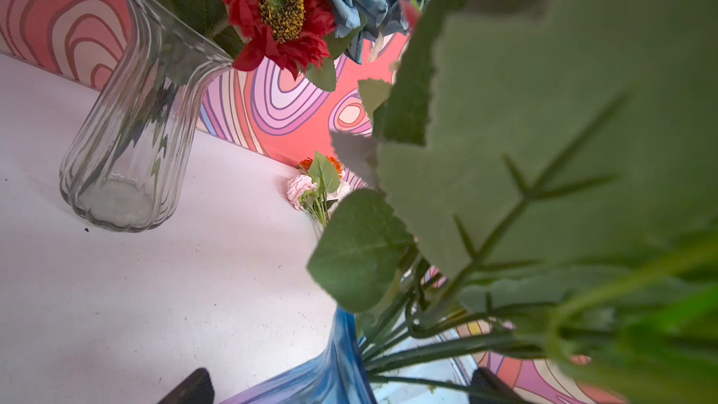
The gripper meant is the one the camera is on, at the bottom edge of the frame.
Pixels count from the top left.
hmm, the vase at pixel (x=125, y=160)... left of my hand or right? left
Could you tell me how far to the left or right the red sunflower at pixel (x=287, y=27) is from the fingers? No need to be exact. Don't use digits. three centimetres to the left
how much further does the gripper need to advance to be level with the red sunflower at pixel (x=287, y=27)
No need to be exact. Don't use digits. fifteen centimetres
